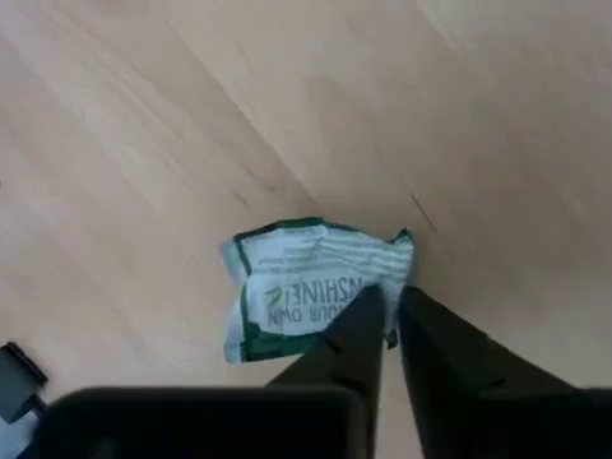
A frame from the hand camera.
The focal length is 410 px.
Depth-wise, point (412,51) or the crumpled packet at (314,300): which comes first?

point (412,51)

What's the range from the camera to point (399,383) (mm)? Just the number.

119

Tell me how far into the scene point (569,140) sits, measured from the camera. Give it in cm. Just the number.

7.6

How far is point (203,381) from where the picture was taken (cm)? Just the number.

15.7

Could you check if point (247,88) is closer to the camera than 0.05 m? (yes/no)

no

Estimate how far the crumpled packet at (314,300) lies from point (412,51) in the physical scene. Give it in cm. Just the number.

6.4

